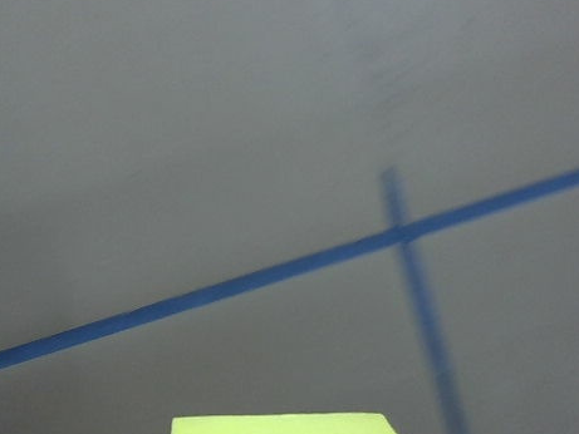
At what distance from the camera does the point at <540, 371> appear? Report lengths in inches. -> 14.4 in
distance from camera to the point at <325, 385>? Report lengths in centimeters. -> 34.6 cm
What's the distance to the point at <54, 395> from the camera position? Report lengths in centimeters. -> 32.5 cm
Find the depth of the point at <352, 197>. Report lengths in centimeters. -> 36.2 cm
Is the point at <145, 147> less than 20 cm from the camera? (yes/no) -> no
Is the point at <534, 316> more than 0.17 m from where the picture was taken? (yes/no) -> yes
